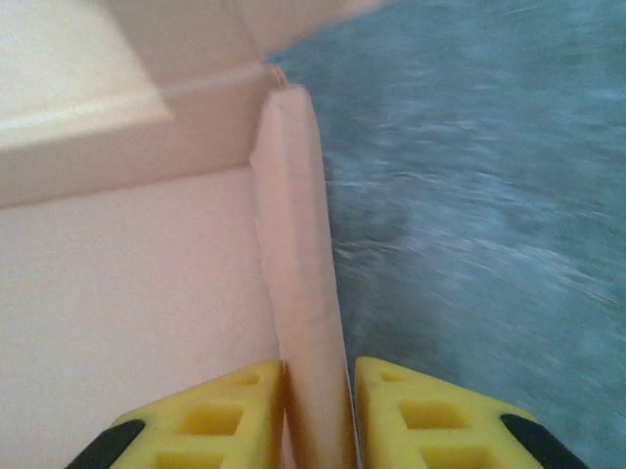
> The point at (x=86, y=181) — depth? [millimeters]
The point at (x=86, y=181) sits about 116mm away.
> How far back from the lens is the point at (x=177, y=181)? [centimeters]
The depth is 11.7cm.
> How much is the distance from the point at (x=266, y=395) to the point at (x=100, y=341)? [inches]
Around 2.8in, point to point.
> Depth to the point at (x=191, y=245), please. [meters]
0.115m, roughly.
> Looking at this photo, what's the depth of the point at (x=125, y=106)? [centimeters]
I'd estimate 10.7cm.
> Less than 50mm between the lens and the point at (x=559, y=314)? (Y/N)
N
